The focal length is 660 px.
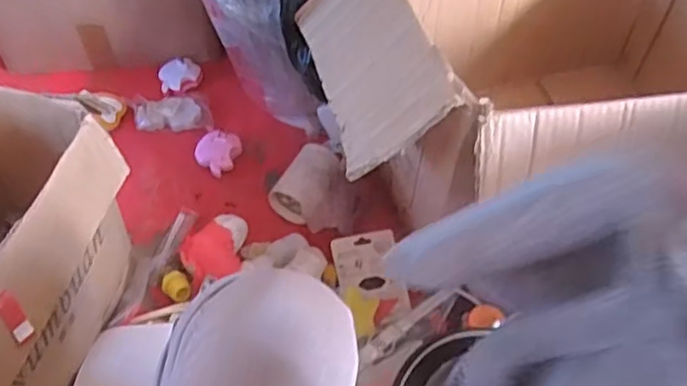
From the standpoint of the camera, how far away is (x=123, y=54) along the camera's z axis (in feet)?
3.71

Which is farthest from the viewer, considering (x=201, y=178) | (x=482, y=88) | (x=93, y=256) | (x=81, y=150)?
(x=482, y=88)

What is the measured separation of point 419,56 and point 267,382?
0.42 meters

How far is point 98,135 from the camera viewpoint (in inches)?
27.66

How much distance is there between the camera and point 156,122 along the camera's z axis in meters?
1.10

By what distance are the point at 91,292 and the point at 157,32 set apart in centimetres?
52.0

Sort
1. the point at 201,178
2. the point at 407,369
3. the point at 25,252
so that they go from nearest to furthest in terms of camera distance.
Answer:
the point at 407,369
the point at 25,252
the point at 201,178

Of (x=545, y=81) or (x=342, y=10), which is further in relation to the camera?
(x=545, y=81)

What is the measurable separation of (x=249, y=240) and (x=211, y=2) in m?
0.35

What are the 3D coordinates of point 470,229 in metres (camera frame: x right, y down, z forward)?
(0.043, 0.013, 0.236)

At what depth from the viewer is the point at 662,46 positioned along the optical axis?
1.16 metres

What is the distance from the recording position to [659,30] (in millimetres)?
1146

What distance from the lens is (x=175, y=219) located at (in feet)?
3.25

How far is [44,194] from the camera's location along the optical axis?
2.082 ft

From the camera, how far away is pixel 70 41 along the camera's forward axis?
3.618 ft

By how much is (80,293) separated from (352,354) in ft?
1.45

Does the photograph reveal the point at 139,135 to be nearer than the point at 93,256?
No

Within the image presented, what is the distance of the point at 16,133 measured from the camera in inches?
31.60

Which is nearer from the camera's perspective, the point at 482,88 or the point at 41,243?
the point at 41,243

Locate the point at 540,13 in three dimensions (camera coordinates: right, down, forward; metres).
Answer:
(0.311, -0.290, 1.121)

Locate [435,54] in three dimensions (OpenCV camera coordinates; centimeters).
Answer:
(9.3, -14.4, 70.7)

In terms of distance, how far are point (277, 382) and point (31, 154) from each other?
590mm

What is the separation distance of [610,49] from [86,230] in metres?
0.94
